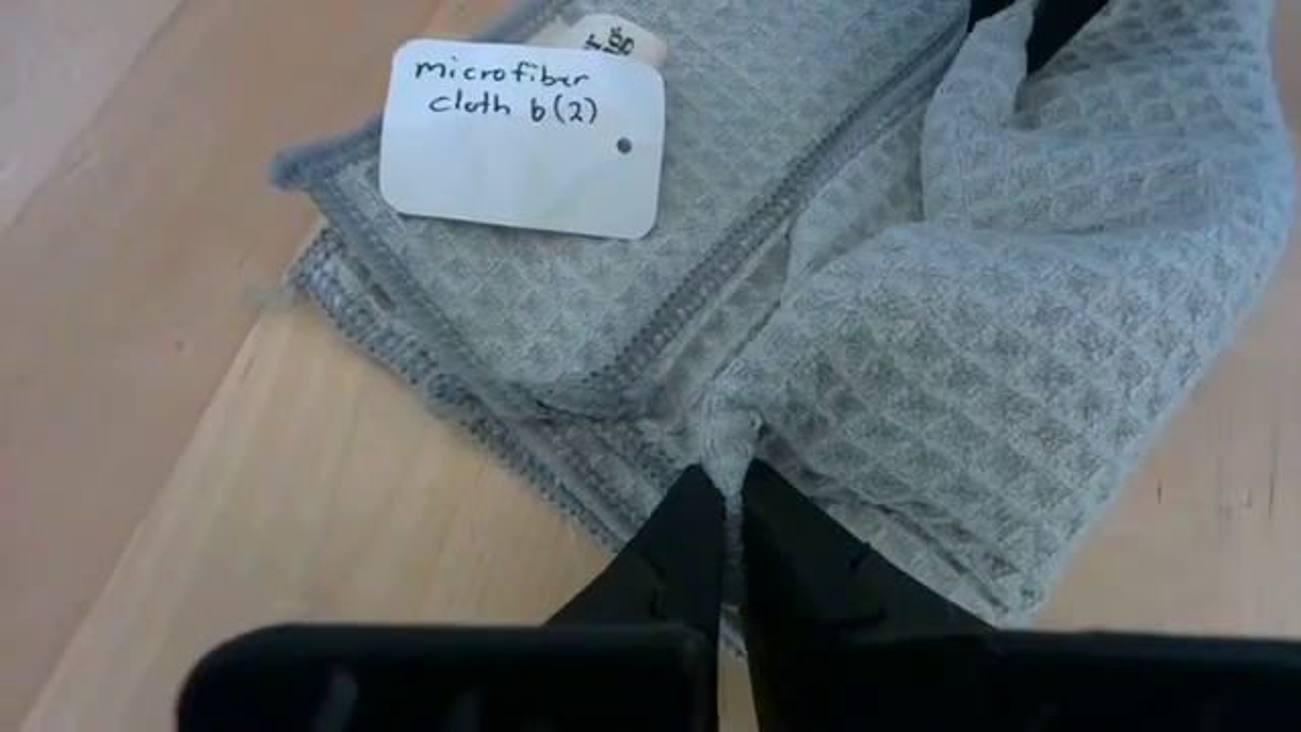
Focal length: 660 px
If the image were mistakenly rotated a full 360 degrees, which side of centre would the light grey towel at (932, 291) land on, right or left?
Right.

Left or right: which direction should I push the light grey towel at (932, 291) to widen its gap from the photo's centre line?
Right.

